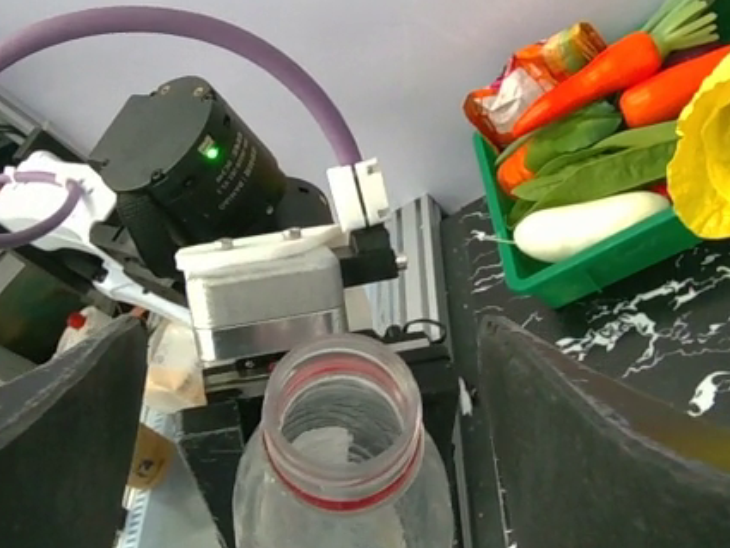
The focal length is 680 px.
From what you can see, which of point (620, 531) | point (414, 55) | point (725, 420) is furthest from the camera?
point (414, 55)

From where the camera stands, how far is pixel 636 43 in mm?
602

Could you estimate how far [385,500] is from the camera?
0.462 ft

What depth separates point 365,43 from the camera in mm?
703

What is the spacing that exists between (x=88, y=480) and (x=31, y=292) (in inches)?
114.97

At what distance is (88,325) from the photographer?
3.017 ft

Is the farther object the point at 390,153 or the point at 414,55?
the point at 390,153

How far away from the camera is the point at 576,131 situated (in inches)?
25.05

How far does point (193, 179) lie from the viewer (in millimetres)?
241

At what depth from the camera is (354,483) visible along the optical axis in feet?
0.442

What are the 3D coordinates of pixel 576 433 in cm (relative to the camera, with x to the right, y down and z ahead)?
(2.9, 2.2, 9.6)

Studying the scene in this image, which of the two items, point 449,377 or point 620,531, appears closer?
point 620,531

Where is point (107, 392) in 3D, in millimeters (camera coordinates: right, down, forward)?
(-45, 21, 117)

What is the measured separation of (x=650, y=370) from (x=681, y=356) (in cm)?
2.5

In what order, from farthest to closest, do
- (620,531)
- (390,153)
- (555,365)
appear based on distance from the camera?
1. (390,153)
2. (555,365)
3. (620,531)

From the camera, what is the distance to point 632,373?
555 mm

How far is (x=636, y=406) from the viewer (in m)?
0.095

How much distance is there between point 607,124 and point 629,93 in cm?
3.3

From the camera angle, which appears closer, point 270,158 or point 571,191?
point 270,158

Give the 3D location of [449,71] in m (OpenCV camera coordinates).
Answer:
(0.090, -0.219, 0.725)

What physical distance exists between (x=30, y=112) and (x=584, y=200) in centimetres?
62.7

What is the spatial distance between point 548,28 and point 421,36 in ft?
0.423

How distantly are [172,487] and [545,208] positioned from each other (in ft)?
1.915
